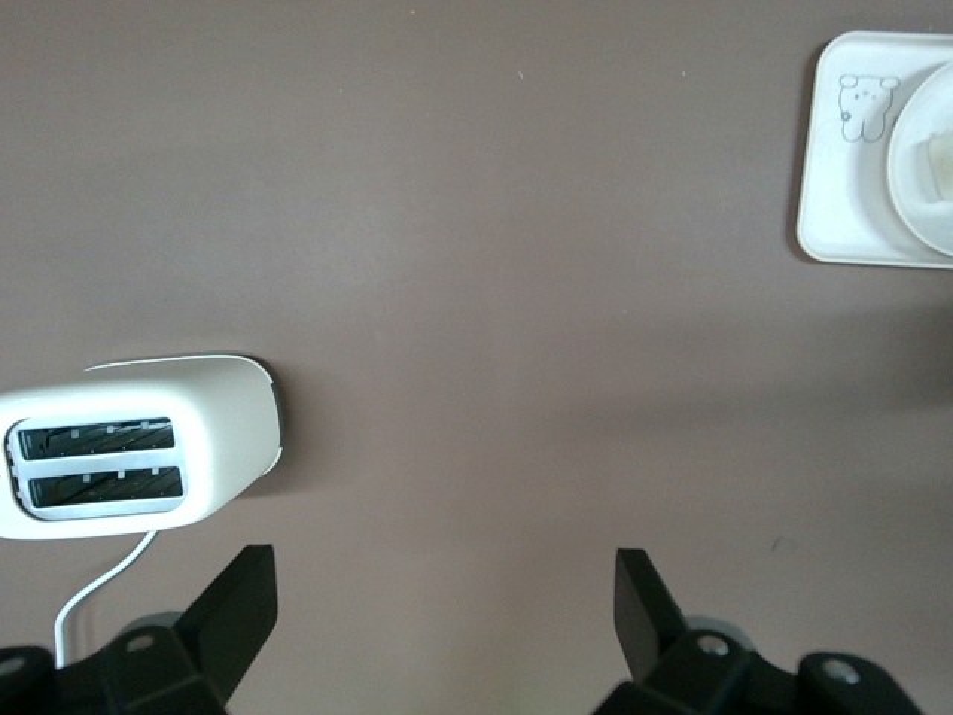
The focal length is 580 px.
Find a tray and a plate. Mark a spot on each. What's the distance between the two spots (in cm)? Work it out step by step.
Tray: pixel (868, 75), depth: about 56.9 cm
Plate: pixel (925, 119), depth: about 56.7 cm
Offset in the image plane: about 7.1 cm
Depth offset = 56.9 - 56.7 = 0.2 cm
Distance = sqrt(offset in the image plane^2 + depth offset^2) = sqrt(7.1^2 + 0.2^2) = 7.1 cm
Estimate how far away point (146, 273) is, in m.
0.60
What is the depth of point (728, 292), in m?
0.60
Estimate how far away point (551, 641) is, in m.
0.66
